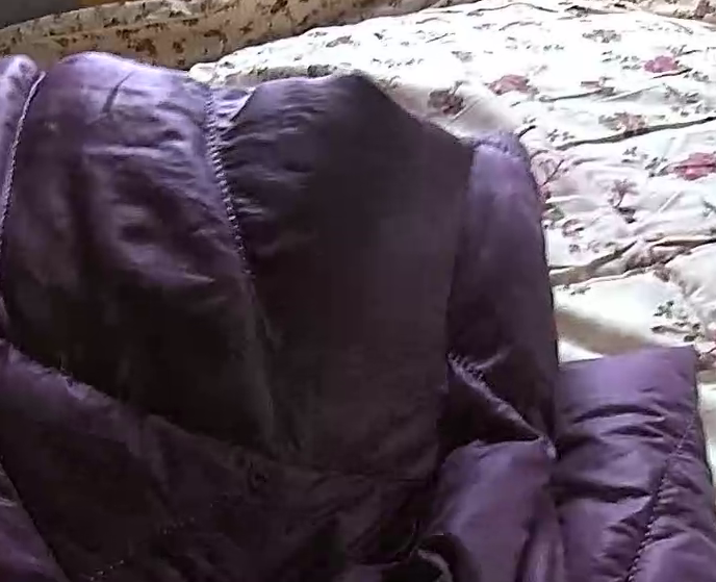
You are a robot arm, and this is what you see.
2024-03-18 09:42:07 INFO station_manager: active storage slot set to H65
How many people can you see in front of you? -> I can't see any people.
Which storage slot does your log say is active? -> The log says the active storage slot is H65.
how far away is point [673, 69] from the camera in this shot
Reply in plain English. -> About 33.6 cm.
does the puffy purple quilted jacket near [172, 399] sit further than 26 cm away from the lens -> No.
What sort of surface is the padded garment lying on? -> It is lying on pale, floral-patterned fabric that looks like bedding.
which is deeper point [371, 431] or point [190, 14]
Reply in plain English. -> My answer is point [190, 14].
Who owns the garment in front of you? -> I can't tell from the photo.
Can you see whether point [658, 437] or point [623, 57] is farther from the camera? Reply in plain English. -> That would be point [623, 57].
